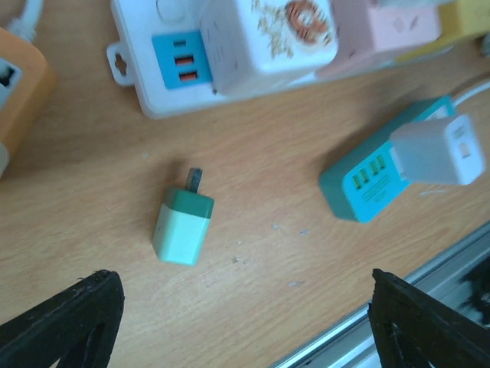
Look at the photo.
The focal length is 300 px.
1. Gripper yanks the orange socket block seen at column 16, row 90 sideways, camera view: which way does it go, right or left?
Right
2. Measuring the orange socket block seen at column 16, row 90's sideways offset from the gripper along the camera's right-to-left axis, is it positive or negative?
Positive
